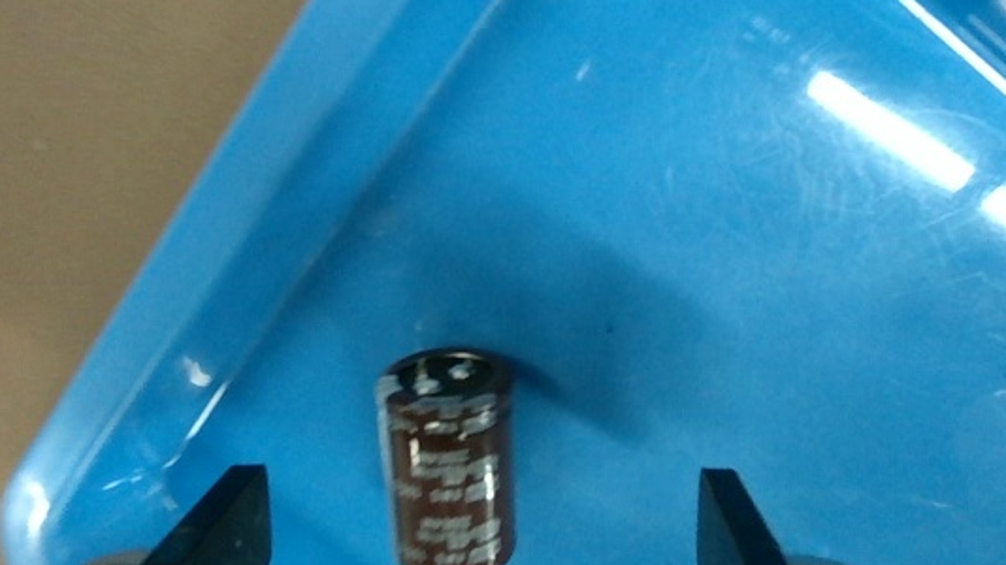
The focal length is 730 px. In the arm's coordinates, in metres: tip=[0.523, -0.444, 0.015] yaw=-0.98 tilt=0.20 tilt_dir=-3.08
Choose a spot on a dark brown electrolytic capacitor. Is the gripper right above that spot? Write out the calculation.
Dark brown electrolytic capacitor: at (453, 475)
Spot straight below the gripper: (483, 508)
Offset right in the picture ≈ -0.004 m
Offset up in the picture ≈ 0.016 m
Picture right, in the arm's axes = (cos(yaw), sin(yaw)) = (cos(-0.98), sin(-0.98)) = (0.557, -0.830)
Picture up, in the arm's axes = (-sin(yaw), cos(yaw)) = (0.830, 0.557)
Move = offset right · picture right + offset up · picture up = -0.004 · (0.557, -0.830) + 0.016 · (0.830, 0.557) = (0.011, 0.012) m
Target = tip + move = (0.523, -0.444) + (0.011, 0.012) = (0.534, -0.432) m
Distance to move = √(0.011² + 0.012²) = 0.016 m
Lined up (within 0.02 m)? 0.016 < 0.02, so yes
